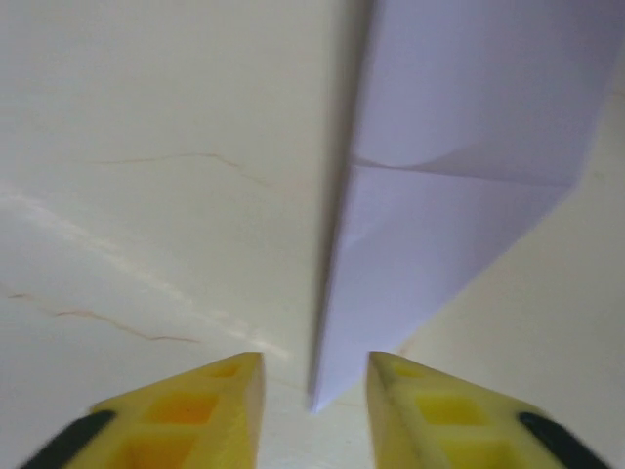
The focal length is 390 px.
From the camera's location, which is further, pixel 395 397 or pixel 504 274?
pixel 504 274

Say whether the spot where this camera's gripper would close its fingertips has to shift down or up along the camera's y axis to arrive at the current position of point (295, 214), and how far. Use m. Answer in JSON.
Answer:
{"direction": "up", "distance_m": 0.041}

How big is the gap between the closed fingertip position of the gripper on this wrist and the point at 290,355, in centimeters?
5.3

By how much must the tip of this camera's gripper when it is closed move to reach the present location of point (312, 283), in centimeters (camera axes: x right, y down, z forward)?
(-0.1, -1.6, 4.6)

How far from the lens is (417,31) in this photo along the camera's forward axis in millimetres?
127

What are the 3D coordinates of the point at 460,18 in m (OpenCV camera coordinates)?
(0.051, -0.073, 0.128)

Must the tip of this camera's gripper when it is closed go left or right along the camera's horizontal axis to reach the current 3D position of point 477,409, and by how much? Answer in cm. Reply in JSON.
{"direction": "right", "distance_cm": 2.8}

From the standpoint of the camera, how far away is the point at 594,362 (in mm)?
172

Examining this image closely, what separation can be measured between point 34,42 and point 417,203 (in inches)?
5.11

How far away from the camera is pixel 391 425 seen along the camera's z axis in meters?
0.070

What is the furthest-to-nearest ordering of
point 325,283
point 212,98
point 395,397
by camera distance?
point 325,283, point 212,98, point 395,397

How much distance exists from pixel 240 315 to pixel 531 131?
0.417 feet

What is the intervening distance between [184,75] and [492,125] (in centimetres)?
10.8

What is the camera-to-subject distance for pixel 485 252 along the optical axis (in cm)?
15.0

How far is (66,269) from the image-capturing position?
0.407 ft

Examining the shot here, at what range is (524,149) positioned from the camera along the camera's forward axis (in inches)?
5.63

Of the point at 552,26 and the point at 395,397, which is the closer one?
the point at 395,397

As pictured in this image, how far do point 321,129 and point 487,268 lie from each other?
8.6cm

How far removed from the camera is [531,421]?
6.2 centimetres

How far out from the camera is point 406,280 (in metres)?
0.146

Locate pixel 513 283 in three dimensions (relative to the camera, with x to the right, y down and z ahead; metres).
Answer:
(0.083, 0.020, 0.155)

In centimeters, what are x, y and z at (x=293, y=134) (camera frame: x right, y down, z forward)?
(-0.6, -3.3, 12.7)

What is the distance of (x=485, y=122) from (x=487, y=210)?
0.033 meters

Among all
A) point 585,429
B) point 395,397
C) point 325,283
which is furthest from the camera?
point 585,429

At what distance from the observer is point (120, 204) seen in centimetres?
12.3

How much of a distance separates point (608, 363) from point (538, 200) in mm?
90

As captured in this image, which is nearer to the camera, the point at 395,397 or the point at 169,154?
the point at 395,397
